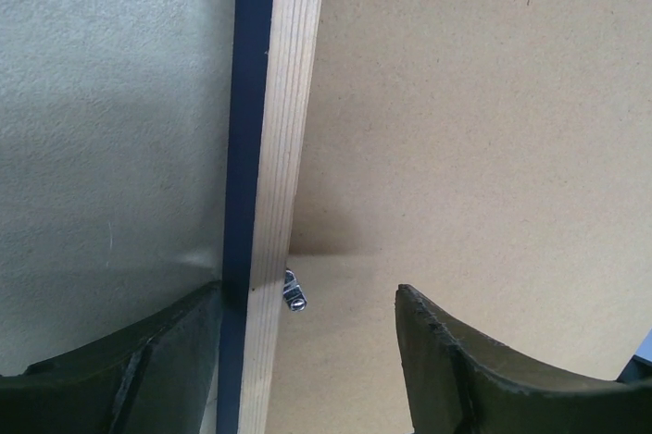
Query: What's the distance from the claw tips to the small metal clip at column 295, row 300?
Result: 2 cm
